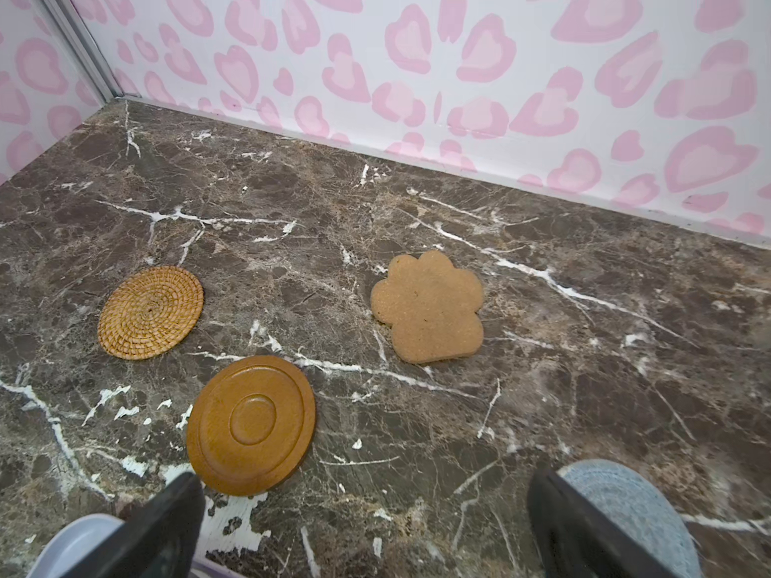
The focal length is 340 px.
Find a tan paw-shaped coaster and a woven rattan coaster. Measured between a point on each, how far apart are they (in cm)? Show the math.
Tan paw-shaped coaster: pixel (428, 299), depth ~ 34.8 cm
Woven rattan coaster: pixel (153, 307), depth ~ 35.5 cm
Offset across the image ~ 29.0 cm
Depth offset = 35.5 - 34.8 = 0.7 cm
Total distance = sqrt(offset across the image**2 + depth offset**2) = sqrt(29.0**2 + 0.7**2) = 29.0 cm
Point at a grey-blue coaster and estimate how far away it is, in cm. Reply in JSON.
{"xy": [623, 495], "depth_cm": 25.3}
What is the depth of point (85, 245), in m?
0.410
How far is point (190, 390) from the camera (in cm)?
31.4
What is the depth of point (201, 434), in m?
0.285
